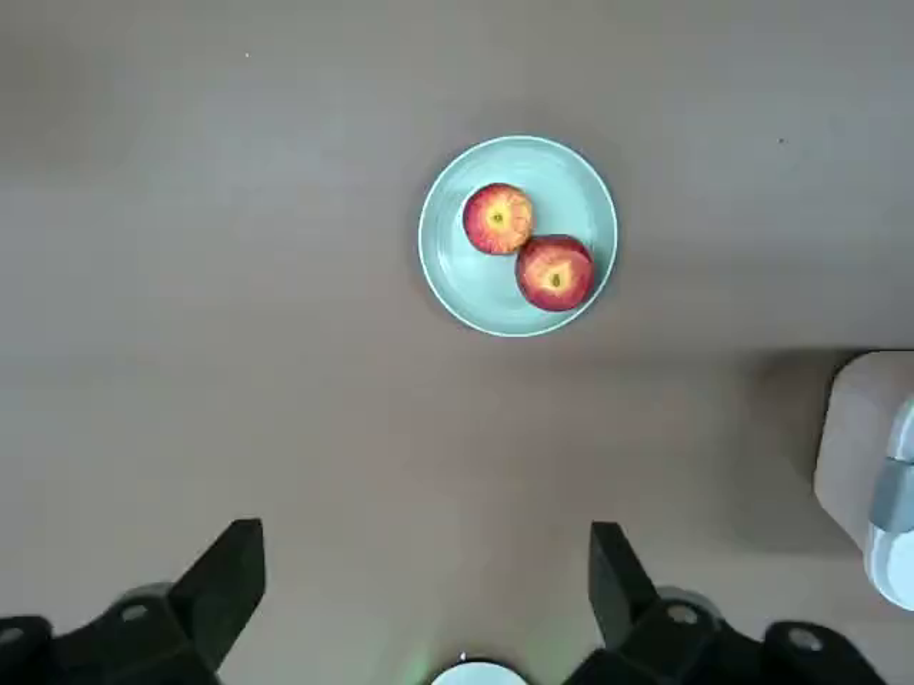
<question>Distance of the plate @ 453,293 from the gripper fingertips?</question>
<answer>Roughly 17.3 in.</answer>
